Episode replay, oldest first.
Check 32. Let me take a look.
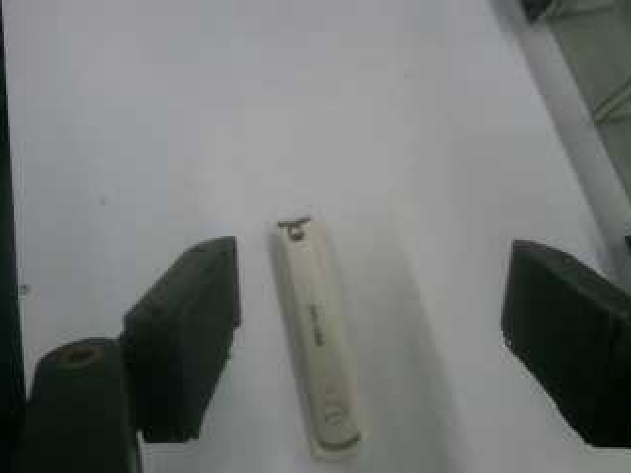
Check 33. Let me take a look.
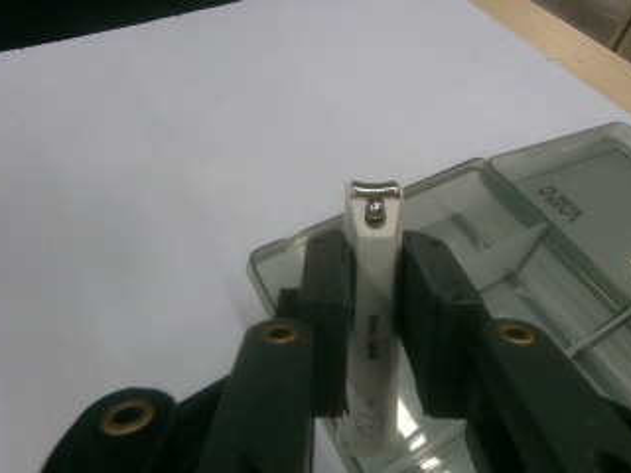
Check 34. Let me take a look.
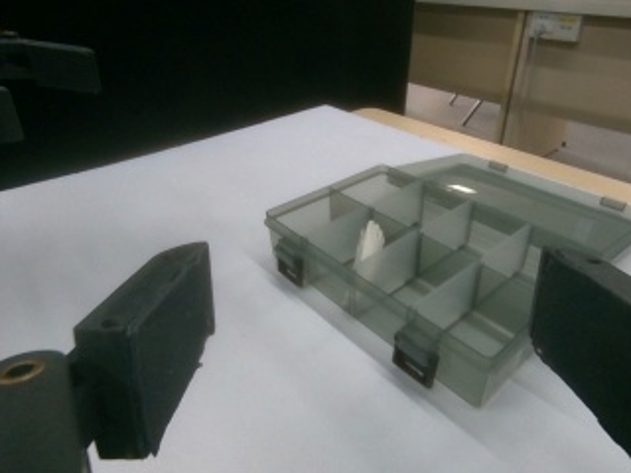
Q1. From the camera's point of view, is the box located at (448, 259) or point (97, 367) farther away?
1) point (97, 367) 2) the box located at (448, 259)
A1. 2

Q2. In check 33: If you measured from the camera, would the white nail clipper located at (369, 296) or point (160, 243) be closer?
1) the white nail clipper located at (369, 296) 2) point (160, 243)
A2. 1

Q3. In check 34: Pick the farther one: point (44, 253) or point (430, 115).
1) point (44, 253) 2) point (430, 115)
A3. 2

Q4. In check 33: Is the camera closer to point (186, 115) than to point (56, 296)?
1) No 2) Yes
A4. 1

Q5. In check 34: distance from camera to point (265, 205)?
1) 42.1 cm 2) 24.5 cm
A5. 1

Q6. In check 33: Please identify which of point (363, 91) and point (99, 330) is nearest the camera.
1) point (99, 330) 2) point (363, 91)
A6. 1

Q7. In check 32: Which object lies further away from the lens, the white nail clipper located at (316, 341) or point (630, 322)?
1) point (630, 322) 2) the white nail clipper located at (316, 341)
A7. 2

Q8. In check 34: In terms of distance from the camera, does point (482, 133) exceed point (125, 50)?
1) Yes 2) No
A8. 1

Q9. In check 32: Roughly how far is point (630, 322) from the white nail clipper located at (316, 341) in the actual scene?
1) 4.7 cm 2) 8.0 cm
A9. 2

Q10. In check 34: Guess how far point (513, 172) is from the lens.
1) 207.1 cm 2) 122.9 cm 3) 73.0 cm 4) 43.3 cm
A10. 4

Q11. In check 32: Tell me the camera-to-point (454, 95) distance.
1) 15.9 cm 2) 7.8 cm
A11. 1

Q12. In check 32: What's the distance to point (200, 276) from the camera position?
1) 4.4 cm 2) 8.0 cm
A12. 2

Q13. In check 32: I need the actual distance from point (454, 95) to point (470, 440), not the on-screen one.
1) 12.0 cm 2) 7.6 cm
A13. 1

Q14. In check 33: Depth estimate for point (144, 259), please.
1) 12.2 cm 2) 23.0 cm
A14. 2

